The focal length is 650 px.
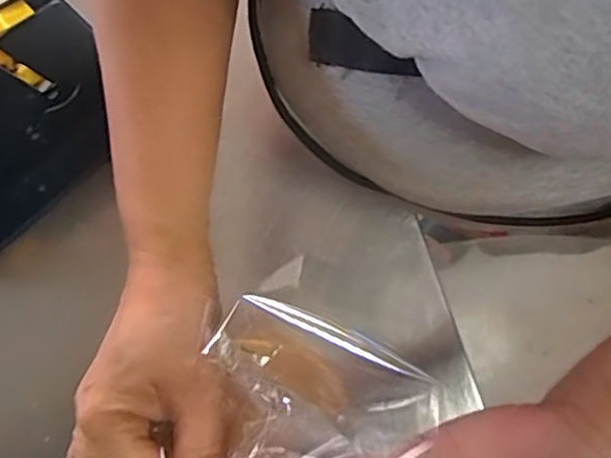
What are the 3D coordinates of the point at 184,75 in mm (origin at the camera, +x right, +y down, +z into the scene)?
(-55, -71, 296)

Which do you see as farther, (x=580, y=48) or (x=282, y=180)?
(x=282, y=180)

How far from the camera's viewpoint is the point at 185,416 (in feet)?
0.94

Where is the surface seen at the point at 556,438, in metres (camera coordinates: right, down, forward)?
(0.101, 0.083, 0.263)

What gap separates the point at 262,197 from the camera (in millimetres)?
479

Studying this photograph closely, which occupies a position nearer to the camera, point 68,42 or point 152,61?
point 152,61

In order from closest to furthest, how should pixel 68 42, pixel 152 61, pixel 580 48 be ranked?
pixel 580 48
pixel 152 61
pixel 68 42

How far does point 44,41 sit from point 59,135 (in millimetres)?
77

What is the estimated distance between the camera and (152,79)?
0.29 metres

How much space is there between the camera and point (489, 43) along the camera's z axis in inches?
7.79

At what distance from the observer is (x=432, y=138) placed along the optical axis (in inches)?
11.50

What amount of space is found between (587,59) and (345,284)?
0.30 m

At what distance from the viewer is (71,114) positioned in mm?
474

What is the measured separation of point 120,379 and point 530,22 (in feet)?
0.70

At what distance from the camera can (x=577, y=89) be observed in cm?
19.4

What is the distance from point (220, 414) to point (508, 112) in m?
0.18

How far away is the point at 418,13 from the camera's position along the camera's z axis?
0.21m

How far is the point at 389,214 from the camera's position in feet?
1.55

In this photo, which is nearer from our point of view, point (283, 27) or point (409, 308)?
point (283, 27)

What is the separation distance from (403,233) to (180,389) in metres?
0.23

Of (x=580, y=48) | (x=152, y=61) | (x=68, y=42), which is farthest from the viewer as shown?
(x=68, y=42)

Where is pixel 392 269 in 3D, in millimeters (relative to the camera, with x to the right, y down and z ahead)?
(64, 28, 468)

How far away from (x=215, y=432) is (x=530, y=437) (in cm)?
13.2
